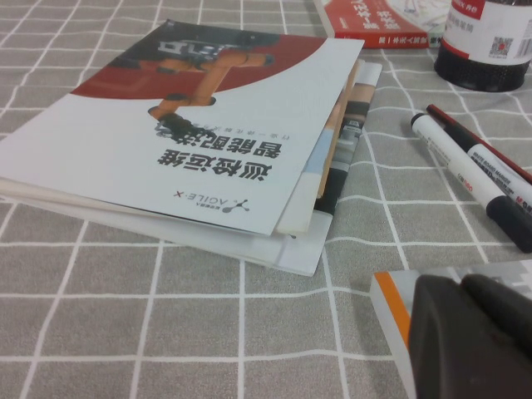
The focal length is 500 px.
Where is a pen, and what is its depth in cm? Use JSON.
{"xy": [501, 209], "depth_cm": 31.3}
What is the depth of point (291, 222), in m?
0.291
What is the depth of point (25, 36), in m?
0.528
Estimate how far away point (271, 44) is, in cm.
49.3
